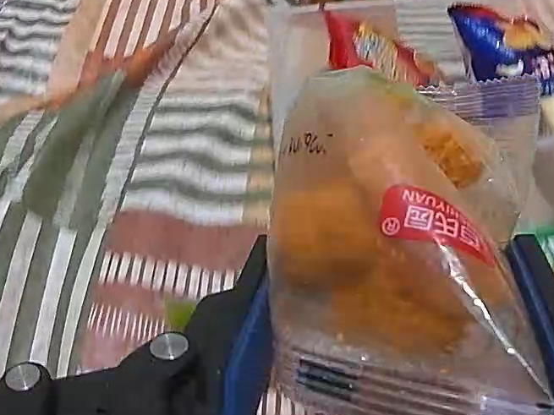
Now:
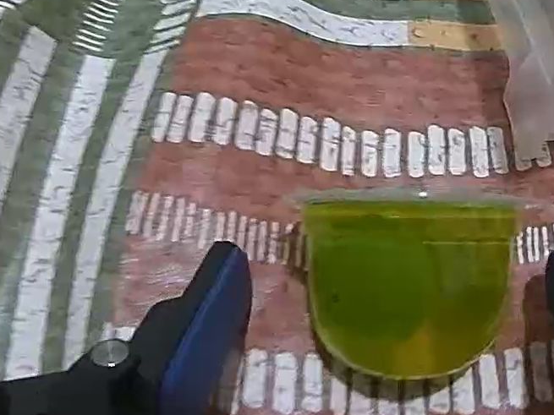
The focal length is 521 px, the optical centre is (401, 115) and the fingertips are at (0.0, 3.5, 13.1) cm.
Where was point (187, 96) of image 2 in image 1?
[116, 254]
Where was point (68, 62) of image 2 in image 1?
[50, 234]
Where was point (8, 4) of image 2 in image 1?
[13, 198]
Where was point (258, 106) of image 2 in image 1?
[154, 261]
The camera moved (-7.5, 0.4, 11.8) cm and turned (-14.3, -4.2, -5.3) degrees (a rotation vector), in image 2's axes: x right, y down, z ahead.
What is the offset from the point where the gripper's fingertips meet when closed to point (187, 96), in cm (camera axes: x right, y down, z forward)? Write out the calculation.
Same point in image 1: (116, 254)
Lens distortion: too large to triangulate
Estimated depth ~ 14.7 cm
Right of the camera ~ -6.4 cm
Down from the camera ~ -0.6 cm
From the fingertips = (right, down, depth) - fingertips = (-6.4, -0.6, 14.7) - (0.0, 3.5, 13.1) = (-6.4, -4.1, 1.6) cm
Between the fingers? no
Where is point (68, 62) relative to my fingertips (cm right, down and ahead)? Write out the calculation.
Same point in image 1: (50, 234)
Lens distortion: too large to triangulate
Estimated depth ~ 15.4 cm
Right of the camera ~ -11.6 cm
Down from the camera ~ -1.8 cm
From the fingertips = (right, down, depth) - fingertips = (-11.6, -1.8, 15.4) - (0.0, 3.5, 13.1) = (-11.6, -5.3, 2.3) cm
Between the fingers? no
